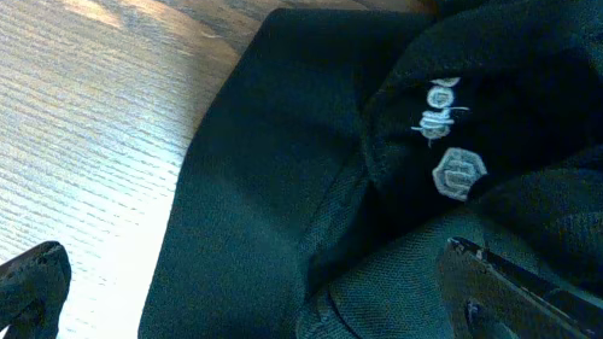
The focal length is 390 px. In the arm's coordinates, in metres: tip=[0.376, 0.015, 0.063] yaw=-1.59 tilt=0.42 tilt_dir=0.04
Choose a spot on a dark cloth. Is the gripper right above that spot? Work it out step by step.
Dark cloth: at (314, 222)
Spot straight below the gripper: (256, 201)
Error right in the picture ≈ 0.023 m
Error up in the picture ≈ -0.007 m
Picture right, in the arm's axes = (cos(yaw), sin(yaw)) = (cos(-1.59), sin(-1.59)) = (-0.019, -1.000)
Picture up, in the arm's axes = (-sin(yaw), cos(yaw)) = (1.000, -0.019)
Move = error right × picture right + error up × picture up = 0.023 × (-0.019, -1.000) + (-0.007) × (1.000, -0.019) = (-0.007, -0.023) m
Target = tip + move = (0.376, 0.015) + (-0.007, -0.023) = (0.369, -0.008) m
Length of the move = √((-0.007)² + (-0.023)²) = 0.024 m
Lined up (within 0.02 m)? 0.024 ≥ 0.02, so no
